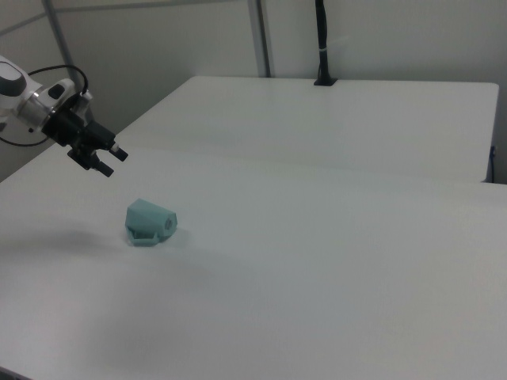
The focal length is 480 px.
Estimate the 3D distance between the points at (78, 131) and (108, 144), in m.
0.07
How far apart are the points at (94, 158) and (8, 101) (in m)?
0.25
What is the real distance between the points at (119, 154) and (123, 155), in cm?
1.0
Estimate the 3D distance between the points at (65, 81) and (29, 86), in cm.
7.1
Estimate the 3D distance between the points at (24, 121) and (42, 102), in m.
0.06
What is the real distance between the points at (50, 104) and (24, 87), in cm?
6.2
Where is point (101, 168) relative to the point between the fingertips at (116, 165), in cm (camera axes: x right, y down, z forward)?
-4.1, 0.6, 2.3
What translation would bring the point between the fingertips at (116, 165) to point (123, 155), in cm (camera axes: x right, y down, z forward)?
2.5, -1.9, -3.8
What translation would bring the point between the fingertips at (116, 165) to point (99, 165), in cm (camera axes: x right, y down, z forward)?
-4.7, 0.1, 2.2
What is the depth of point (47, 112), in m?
1.00
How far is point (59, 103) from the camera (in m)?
1.02
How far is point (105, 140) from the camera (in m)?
1.01
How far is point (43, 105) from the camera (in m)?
1.00
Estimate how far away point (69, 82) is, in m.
1.01
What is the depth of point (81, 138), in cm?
104.1
